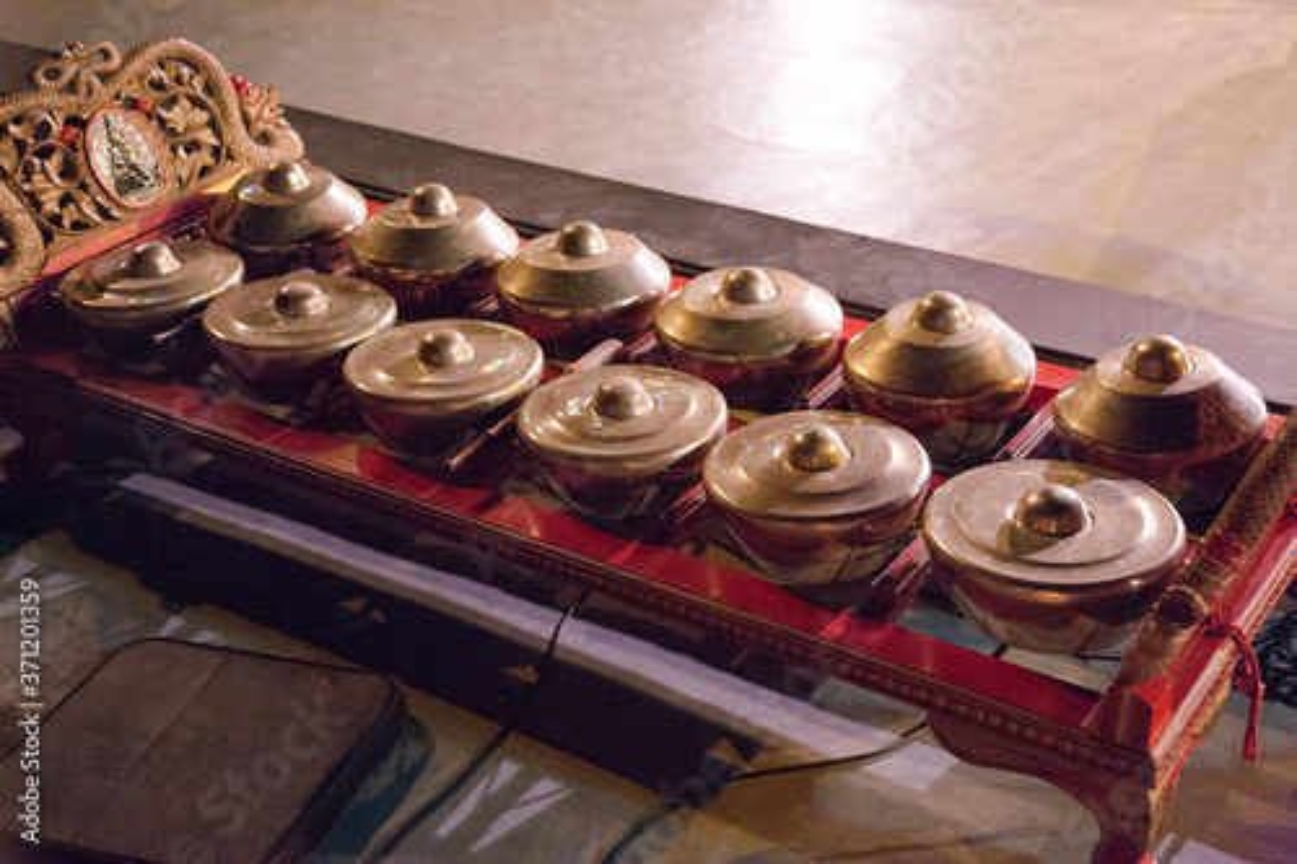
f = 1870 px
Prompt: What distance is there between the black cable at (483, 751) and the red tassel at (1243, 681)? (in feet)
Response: 2.5ft.

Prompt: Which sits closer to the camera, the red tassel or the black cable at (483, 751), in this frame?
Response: The red tassel.

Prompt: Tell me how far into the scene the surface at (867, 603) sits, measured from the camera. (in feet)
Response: 5.3ft.

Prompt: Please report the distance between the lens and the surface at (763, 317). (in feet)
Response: 5.9ft.

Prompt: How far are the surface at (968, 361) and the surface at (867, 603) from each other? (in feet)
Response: 0.9ft.

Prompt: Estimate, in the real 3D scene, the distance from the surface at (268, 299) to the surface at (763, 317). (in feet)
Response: 1.7ft.

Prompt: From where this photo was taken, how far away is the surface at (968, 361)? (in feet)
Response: 5.6ft.

